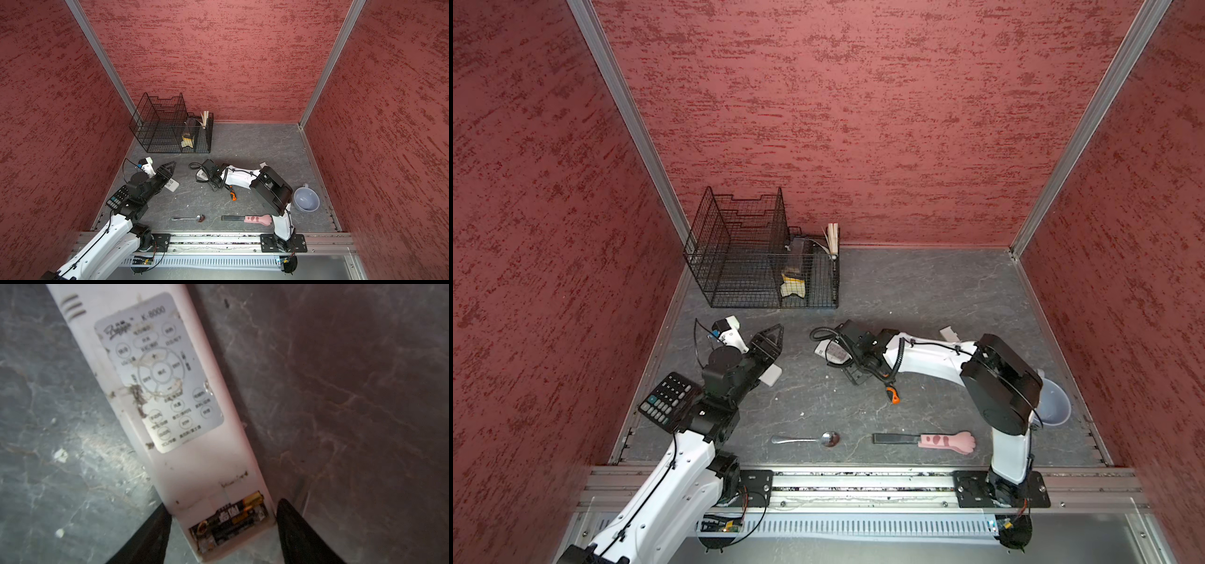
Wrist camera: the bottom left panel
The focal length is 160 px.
### Is the white remote control near <170, 381> positioned to the left or right of the gripper in this frame?
Left.

### Tell me whether the hand should shift up or down, as the wrist camera sees it, to point at the white remote control near <170, 381>.
Up.

